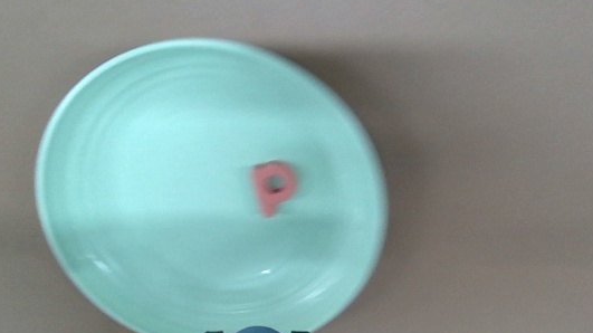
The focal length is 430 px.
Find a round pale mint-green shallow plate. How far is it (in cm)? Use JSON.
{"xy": [156, 227], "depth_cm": 27.3}
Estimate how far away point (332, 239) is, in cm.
26.6
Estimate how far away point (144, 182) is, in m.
0.26
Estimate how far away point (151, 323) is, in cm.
28.3
